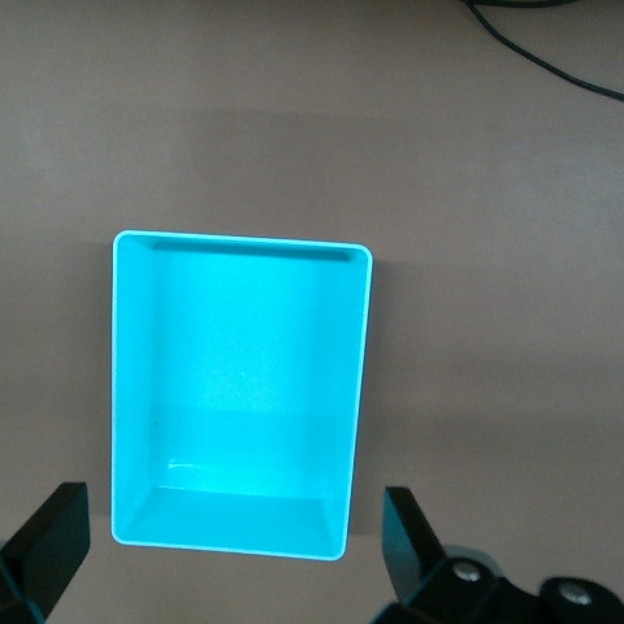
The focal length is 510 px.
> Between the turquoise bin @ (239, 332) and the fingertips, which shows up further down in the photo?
The fingertips.
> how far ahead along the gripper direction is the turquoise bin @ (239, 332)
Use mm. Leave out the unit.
410
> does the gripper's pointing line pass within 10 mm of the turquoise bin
No.
